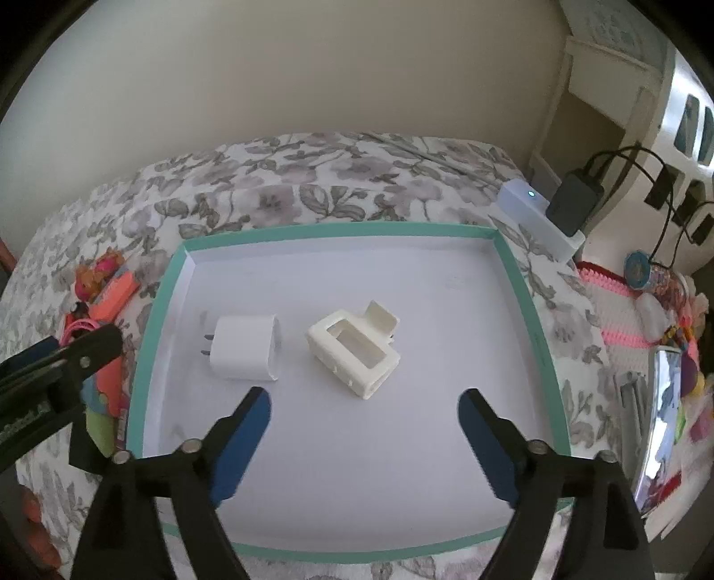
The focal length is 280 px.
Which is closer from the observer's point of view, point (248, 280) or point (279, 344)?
point (279, 344)

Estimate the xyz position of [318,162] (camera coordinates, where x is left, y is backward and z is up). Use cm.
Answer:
(5.7, -31.4, 19.7)

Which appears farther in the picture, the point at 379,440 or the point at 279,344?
the point at 279,344

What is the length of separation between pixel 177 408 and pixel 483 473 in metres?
0.22

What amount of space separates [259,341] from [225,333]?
0.03 m

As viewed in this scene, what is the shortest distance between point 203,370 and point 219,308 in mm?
53

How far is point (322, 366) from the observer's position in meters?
0.18

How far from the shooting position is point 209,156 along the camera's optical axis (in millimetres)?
345

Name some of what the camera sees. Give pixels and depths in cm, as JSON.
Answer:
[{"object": "blue light", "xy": [532, 194], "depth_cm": 25.3}]

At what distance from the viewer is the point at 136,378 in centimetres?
14.2

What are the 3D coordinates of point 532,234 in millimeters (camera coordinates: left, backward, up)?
(-193, -260, 90)

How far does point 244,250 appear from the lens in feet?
0.73

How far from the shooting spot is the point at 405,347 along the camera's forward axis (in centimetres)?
19.0

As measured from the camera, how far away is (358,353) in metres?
0.16

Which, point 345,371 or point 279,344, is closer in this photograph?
point 345,371

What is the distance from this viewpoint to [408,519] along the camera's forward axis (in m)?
0.13

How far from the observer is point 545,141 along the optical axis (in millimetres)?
349

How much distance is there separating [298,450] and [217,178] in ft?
1.15
